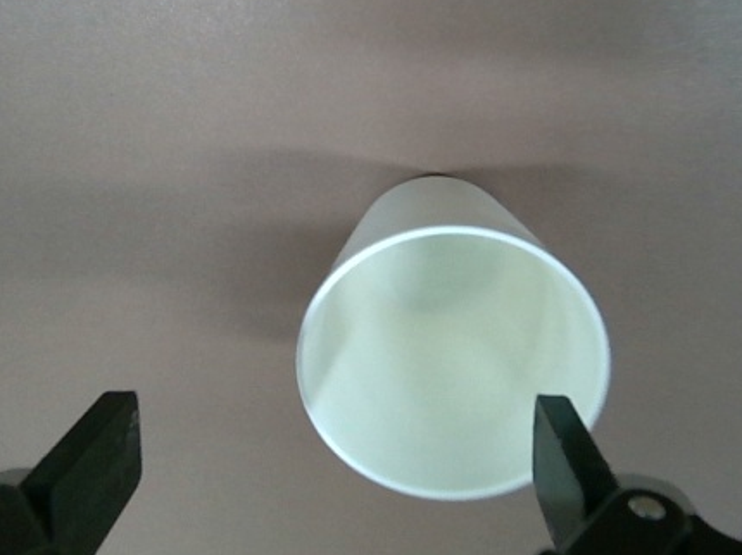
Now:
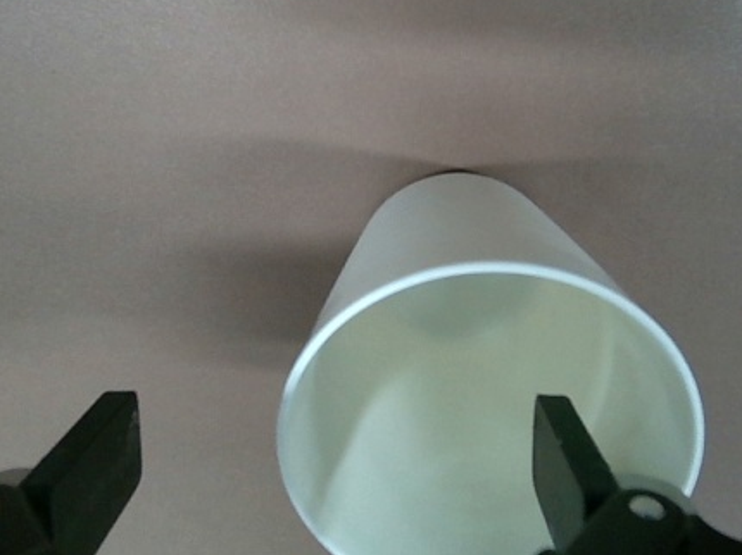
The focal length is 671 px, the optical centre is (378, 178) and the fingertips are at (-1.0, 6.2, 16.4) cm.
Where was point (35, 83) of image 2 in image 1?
[96, 104]
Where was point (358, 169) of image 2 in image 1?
[355, 174]
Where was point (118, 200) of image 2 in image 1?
[159, 199]
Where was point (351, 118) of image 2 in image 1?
[350, 131]
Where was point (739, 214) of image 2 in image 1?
[673, 211]
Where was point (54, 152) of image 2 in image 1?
[108, 159]
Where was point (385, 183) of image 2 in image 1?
[377, 185]
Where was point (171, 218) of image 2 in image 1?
[202, 214]
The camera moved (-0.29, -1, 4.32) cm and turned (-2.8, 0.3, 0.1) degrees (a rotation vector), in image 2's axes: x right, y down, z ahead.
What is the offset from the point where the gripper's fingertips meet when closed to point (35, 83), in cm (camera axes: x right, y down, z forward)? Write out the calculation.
In image 1: (96, 104)
Lens distortion: small
Corrected for the turn = (96, 104) rotated by (2.8, -0.3, -0.1) degrees = (90, 71)
Parallax in x = 90 - 35 = 55 px
Pixels from centre = 90 - 378 = -288 px
Depth = (focal length * move right - pixels from centre * move ahead) / parallax = (671 * (-0.29) - (-288) * 4.32) / 55 = (-194.59 - (-1244.16)) / 55 = 1049.57 / 55 = 19.1 cm
Right of the camera = (x - centre x) * depth / focal length = (35 - 378) * 19.1 / 671 = -9.8 cm
Down from the camera = (y - centre y) * depth / focal length = (83 - 178) * 19.1 / 671 = -2.7 cm
Offset = (right, down, depth) - fingertips = (-9.8, -2.7, 19.1) - (-1.0, 6.2, 16.4) = (-8.8, -8.9, 2.7) cm
Between the fingers? no
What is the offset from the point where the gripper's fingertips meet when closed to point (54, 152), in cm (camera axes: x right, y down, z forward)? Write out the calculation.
In image 1: (108, 159)
Lens distortion: small
Corrected for the turn = (108, 159) rotated by (2.8, -0.3, -0.1) degrees = (103, 127)
Parallax in x = 103 - 54 = 49 px
Pixels from centre = 103 - 378 = -275 px
Depth = (focal length * move right - pixels from centre * move ahead) / parallax = (671 * (-0.29) - (-275) * 4.32) / 49 = (-194.59 - (-1188)) / 49 = 993.41 / 49 = 20.3 cm
Right of the camera = (x - centre x) * depth / focal length = (54 - 378) * 20.3 / 671 = -9.8 cm
Down from the camera = (y - centre y) * depth / focal length = (152 - 178) * 20.3 / 671 = -0.8 cm
Offset = (right, down, depth) - fingertips = (-9.8, -0.8, 20.3) - (-1.0, 6.2, 16.4) = (-8.8, -7.0, 3.9) cm
Between the fingers? no
